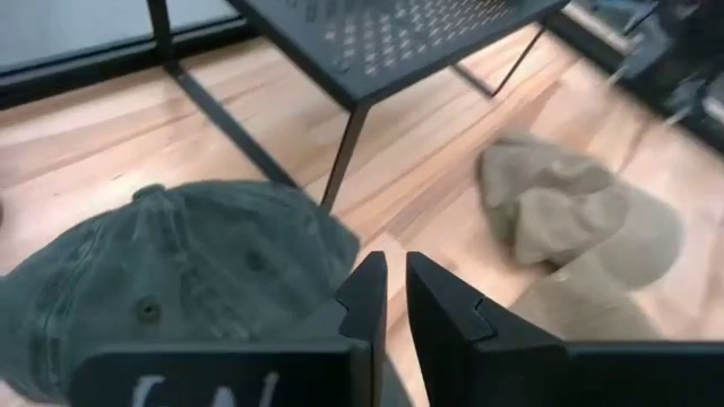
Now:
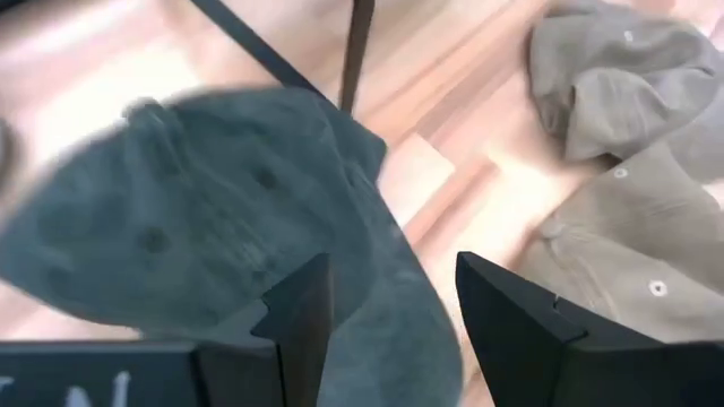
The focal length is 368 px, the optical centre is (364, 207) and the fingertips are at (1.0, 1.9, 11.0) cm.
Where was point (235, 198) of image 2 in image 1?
[226, 278]
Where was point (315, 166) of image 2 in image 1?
[301, 256]
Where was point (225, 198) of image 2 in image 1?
[216, 278]
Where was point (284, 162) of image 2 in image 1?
[274, 249]
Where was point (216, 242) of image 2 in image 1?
[204, 318]
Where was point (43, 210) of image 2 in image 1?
[44, 276]
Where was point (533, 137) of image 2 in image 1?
[486, 241]
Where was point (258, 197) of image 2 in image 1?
[245, 279]
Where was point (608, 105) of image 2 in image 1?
[546, 219]
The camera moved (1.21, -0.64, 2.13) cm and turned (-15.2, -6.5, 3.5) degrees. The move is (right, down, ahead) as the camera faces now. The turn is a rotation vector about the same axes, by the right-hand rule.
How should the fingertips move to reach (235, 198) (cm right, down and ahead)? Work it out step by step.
In image 1: (226, 278)
Lens distortion: small
Corrected for the turn = (226, 278) rotated by (15.2, 6.5, -3.5) degrees = (275, 185)
Disparity in x = 275 - 235 = 40 px
Pixels from centre = 275 - 364 = -89 px
Depth = (focal length * move right - pixels from centre * move ahead) / disparity = (368 * 1.21 - (-89) * 2.13) / 40 = (445.28 - (-189.57)) / 40 = 634.85 / 40 = 15.9 cm
Right of the camera = (x - centre x) * depth / focal length = (235 - 364) * 15.9 / 368 = -5.6 cm
Down from the camera = (y - centre y) * depth / focal length = (198 - 207) * 15.9 / 368 = -0.4 cm
Offset = (right, down, depth) - fingertips = (-5.6, -0.4, 15.9) - (1.0, 1.9, 11.0) = (-6.6, -2.3, 4.9) cm
Between the fingers? no
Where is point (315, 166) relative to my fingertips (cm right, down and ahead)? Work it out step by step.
In image 1: (301, 256)
Lens distortion: small
Corrected for the turn = (301, 256) rotated by (15.2, 6.5, -3.5) degrees = (344, 160)
Disparity in x = 344 - 315 = 29 px
Pixels from centre = 344 - 364 = -20 px
Depth = (focal length * move right - pixels from centre * move ahead) / disparity = (368 * 1.21 - (-20) * 2.13) / 29 = (445.28 - (-42.6)) / 29 = 487.88 / 29 = 16.8 cm
Right of the camera = (x - centre x) * depth / focal length = (315 - 364) * 16.8 / 368 = -2.2 cm
Down from the camera = (y - centre y) * depth / focal length = (166 - 207) * 16.8 / 368 = -1.9 cm
Offset = (right, down, depth) - fingertips = (-2.2, -1.9, 16.8) - (1.0, 1.9, 11.0) = (-3.2, -3.8, 5.8) cm
Between the fingers? no
